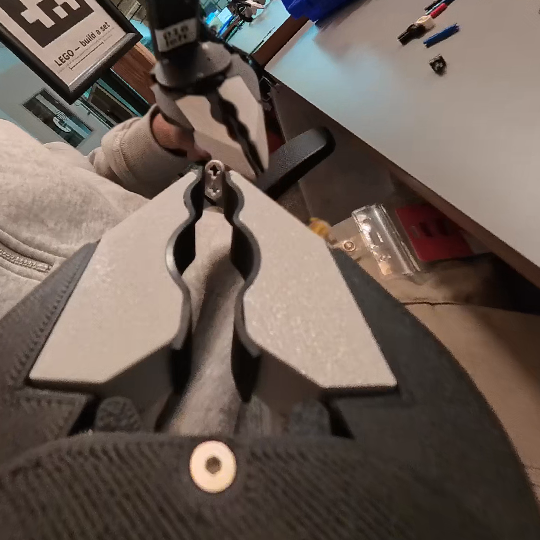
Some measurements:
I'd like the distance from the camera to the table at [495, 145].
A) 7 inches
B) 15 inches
A) 7 inches

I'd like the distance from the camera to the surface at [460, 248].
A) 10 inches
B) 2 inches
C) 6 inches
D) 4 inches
A) 10 inches

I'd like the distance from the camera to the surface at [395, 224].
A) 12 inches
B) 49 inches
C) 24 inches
A) 12 inches

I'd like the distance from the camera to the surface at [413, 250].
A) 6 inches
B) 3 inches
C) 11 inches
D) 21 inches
C) 11 inches

